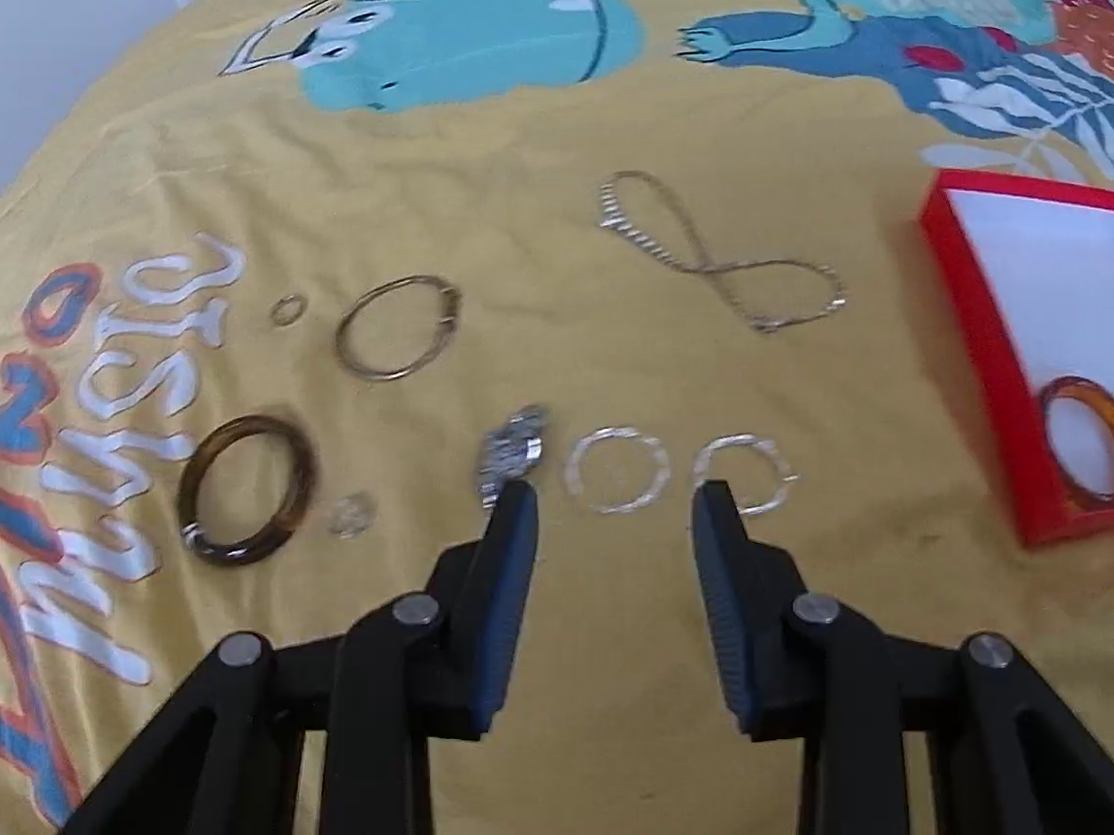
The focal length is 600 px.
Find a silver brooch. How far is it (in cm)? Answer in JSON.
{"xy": [513, 455], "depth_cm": 24.1}
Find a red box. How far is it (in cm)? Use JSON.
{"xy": [965, 261], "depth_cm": 26.3}
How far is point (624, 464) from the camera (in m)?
0.238
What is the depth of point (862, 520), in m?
0.216
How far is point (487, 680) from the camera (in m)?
0.069
